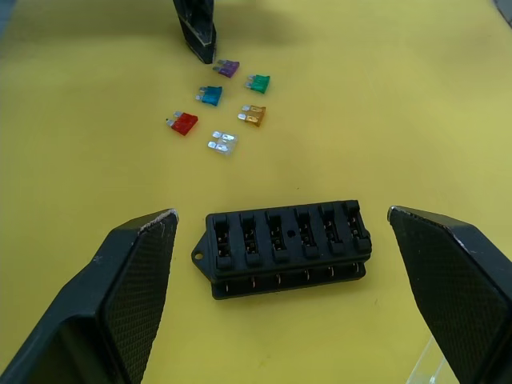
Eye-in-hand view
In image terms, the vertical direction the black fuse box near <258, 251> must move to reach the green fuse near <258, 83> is up.
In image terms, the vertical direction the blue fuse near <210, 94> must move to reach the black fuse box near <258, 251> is down.
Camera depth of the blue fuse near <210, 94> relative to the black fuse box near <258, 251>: farther.
